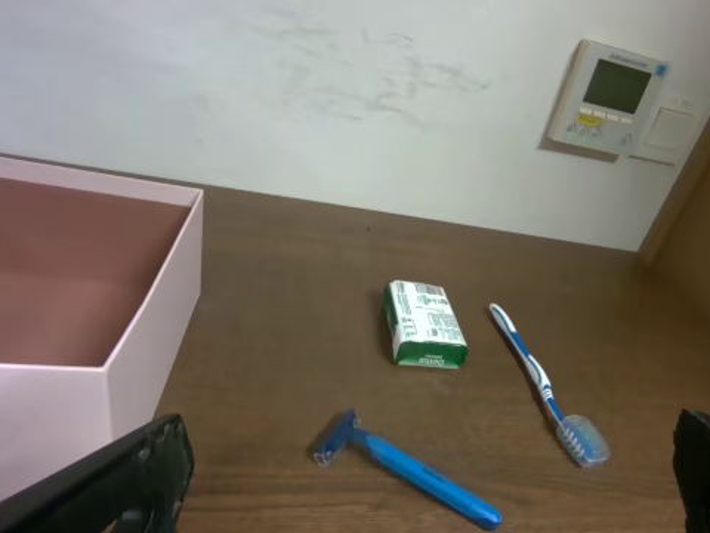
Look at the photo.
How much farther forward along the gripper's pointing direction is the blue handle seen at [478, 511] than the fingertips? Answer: 12.0cm.
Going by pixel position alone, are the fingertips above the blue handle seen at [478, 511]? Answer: Yes.
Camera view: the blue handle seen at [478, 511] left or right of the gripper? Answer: Right.
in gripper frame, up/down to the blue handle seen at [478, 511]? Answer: Down by 17.2cm.
